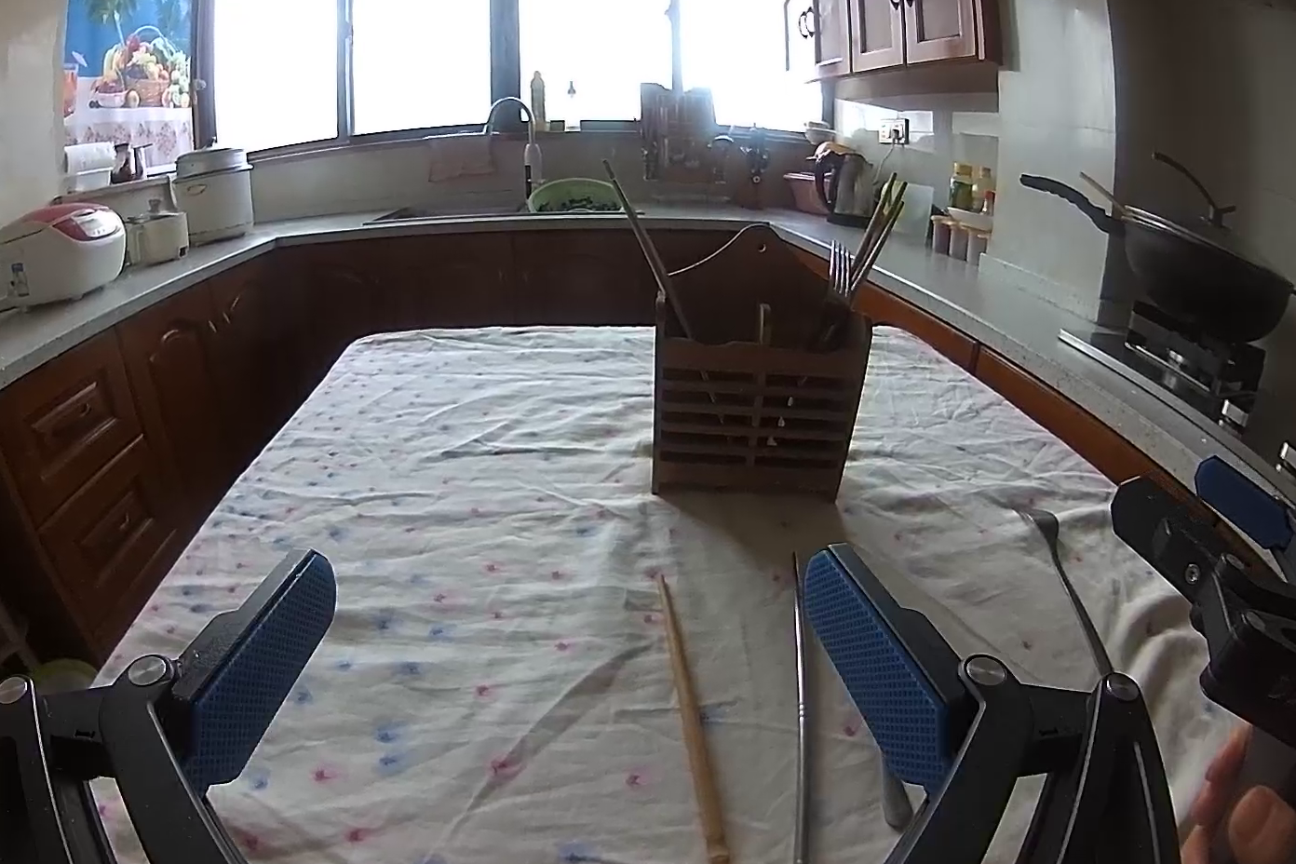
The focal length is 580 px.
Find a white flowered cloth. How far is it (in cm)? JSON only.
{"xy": [452, 519], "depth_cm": 37.9}
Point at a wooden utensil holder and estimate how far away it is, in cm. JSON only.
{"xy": [760, 408], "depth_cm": 37.1}
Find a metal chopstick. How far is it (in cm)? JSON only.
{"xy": [803, 739], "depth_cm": 20.8}
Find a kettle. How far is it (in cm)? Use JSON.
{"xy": [840, 193], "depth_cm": 151.1}
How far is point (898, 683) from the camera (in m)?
0.066
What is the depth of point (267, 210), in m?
2.029
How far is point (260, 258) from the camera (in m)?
1.428
